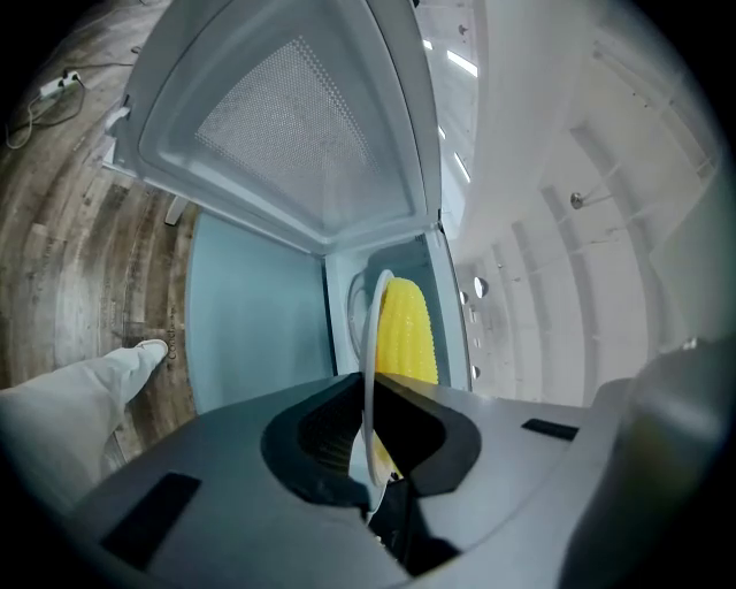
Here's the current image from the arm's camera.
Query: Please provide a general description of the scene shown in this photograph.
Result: A gripper with black fingertips holds a pale plate on its edge, with a yellow ear of corn beside it, at the opening of a microwave whose door is open. A wood-patterned floor and part of a person's leg and shoe are visible on the left. The right side shows a pale surface and bright lights.
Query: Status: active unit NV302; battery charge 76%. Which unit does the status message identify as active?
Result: NV302
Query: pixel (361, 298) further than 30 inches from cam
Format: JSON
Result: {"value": false}
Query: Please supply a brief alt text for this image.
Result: A gripper handles a plate and a yellow ear of corn in front of an open microwave.
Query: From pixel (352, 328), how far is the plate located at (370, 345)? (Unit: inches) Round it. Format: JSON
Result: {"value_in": 9}
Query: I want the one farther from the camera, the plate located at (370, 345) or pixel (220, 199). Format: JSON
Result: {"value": "pixel (220, 199)"}
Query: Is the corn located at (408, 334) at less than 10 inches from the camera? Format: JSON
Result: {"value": true}
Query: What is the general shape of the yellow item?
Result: Elongated, with a rounded end
